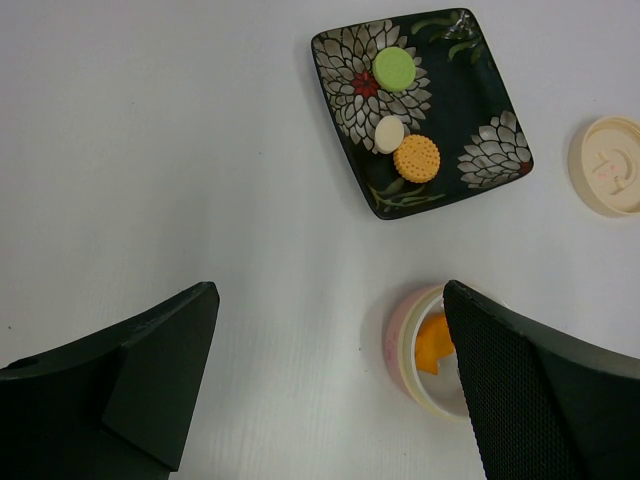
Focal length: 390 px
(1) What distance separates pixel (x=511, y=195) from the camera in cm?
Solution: 41.6 centimetres
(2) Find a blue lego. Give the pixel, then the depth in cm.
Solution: Not in the image
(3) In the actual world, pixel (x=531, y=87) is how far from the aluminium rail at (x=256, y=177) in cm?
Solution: Not visible
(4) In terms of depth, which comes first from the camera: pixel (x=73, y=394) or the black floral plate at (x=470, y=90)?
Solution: Pixel (x=73, y=394)
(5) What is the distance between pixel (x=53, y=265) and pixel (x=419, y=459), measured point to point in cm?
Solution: 35.6 centimetres
